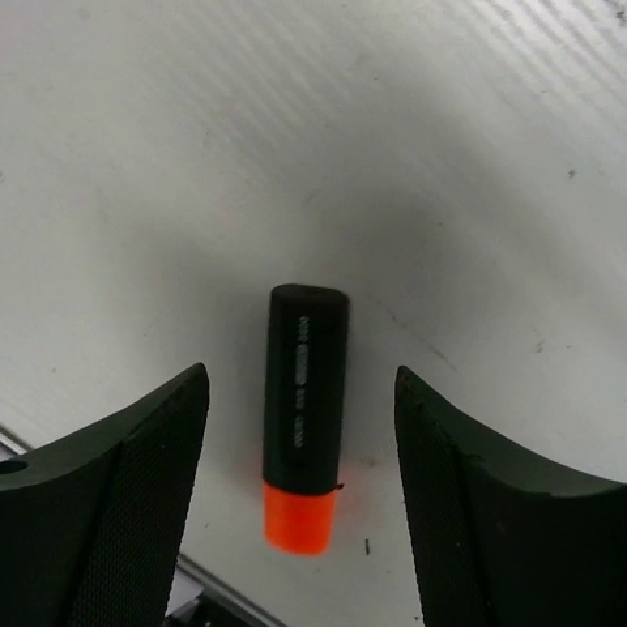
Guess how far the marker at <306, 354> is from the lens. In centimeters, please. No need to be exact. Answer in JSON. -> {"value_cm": 15}
